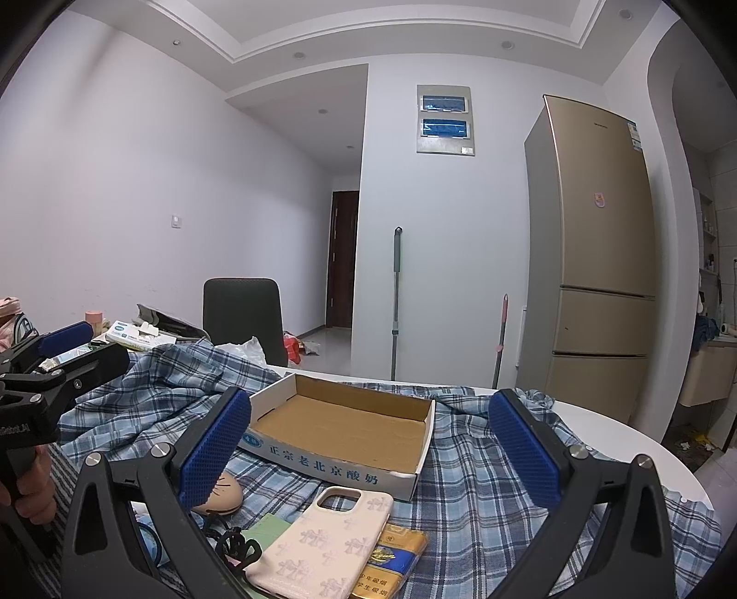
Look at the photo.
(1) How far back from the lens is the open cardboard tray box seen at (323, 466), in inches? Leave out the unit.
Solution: 10.1
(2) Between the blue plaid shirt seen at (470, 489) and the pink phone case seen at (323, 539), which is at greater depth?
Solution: blue plaid shirt
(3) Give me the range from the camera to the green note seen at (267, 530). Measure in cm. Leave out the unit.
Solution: 17.8
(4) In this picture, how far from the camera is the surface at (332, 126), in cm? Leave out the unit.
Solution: 252.2
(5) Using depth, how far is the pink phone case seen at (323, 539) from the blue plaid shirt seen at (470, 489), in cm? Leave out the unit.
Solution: 15.8
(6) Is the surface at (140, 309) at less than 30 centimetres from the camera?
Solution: No.
